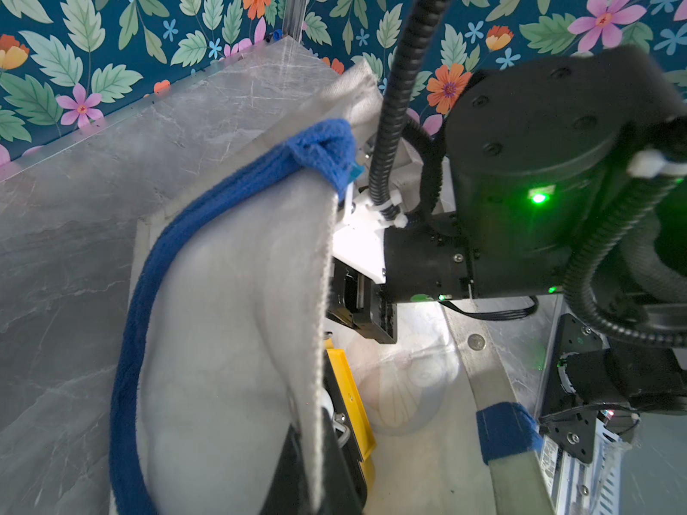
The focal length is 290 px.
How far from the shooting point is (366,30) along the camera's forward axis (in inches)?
24.46

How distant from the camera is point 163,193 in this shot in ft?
1.227

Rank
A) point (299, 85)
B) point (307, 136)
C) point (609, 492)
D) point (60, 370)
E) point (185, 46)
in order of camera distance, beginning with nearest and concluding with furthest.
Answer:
point (307, 136)
point (60, 370)
point (609, 492)
point (185, 46)
point (299, 85)

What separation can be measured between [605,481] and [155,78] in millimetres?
839

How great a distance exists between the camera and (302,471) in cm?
6.5

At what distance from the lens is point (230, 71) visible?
527 millimetres

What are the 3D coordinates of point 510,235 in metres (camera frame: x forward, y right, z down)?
(0.136, 0.074, -0.009)

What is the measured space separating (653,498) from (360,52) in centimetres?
84.9

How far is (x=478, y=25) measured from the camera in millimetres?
536

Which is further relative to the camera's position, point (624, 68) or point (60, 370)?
point (60, 370)

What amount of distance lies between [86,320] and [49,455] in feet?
0.382

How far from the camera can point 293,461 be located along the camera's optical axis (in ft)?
0.221

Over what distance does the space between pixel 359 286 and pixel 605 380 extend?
0.407 meters

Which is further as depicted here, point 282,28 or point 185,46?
point 282,28

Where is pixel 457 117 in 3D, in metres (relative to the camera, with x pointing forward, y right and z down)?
(0.116, 0.043, -0.051)

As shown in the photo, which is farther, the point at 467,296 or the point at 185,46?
the point at 185,46

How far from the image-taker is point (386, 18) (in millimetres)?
590

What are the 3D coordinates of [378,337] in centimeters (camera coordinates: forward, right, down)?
(20.9, 2.3, 5.4)

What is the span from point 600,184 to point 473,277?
70 mm

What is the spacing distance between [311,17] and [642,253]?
29.99 inches

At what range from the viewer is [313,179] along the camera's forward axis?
0.090m

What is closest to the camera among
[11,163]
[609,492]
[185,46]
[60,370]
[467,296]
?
[467,296]

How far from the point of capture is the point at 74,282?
293mm
